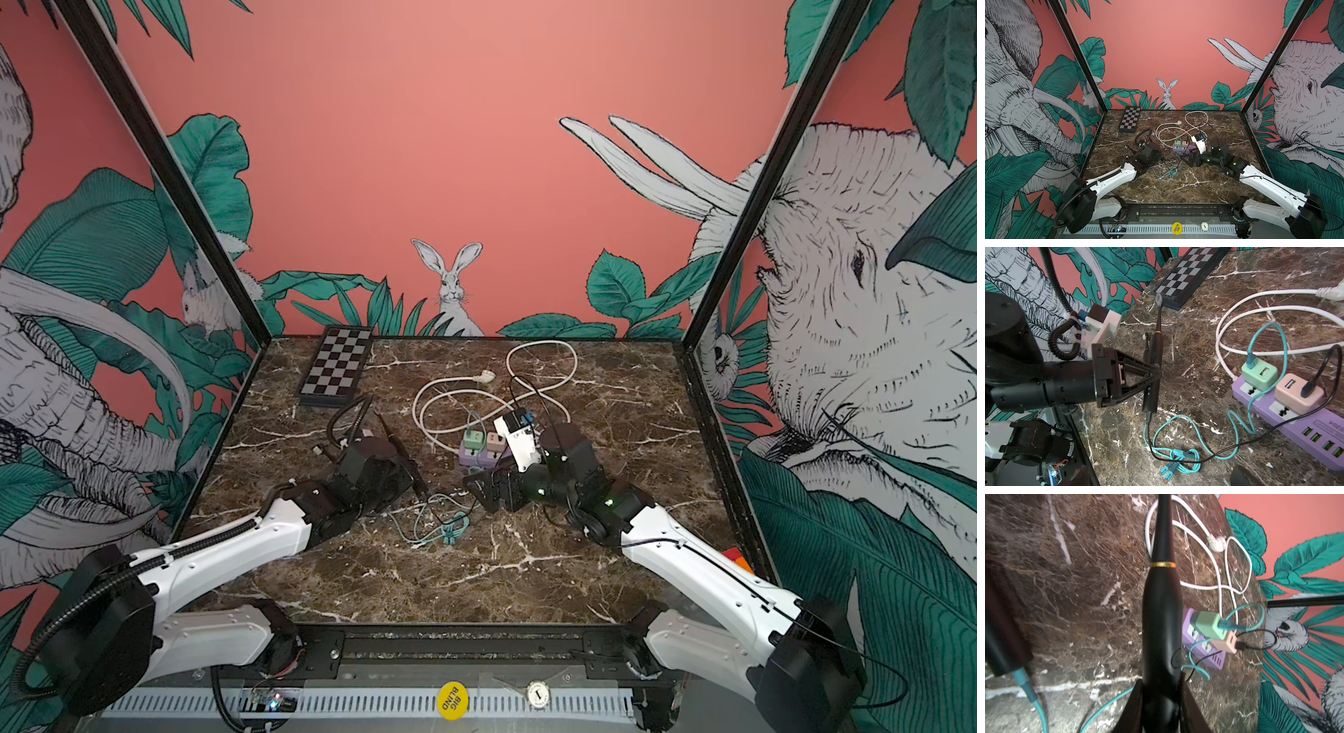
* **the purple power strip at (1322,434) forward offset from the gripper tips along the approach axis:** 0.086 m
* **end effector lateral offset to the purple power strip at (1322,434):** 0.203 m right
